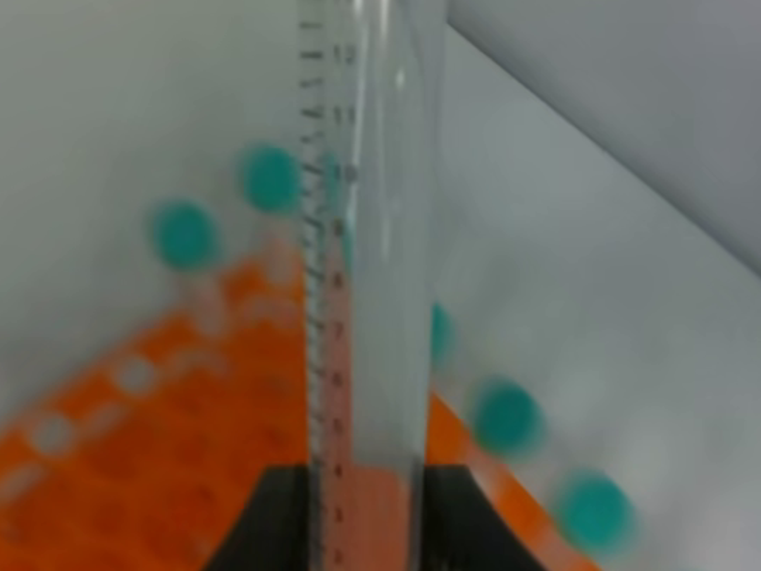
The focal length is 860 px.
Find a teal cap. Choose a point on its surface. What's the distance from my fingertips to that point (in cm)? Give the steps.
Where the fingertips would meet: pixel (354, 520), depth ≈ 12.0 cm
Teal cap: pixel (592, 513), depth ≈ 25.2 cm
Forward = object depth - fingertip depth = 25.2 - 12.0 = 13.2 cm
Right of the fingertips ≈ 7.2 cm
Down from the fingertips ≈ 3.0 cm
Total distance = sqrt(forward^2 + right^2 + down^2) = sqrt(13.2^2 + 7.2^2 + 3.0^2) = 15.3 cm
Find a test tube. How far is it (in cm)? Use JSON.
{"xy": [185, 234], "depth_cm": 27.4}
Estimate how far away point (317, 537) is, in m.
0.11
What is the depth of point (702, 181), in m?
0.42
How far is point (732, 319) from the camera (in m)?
0.41
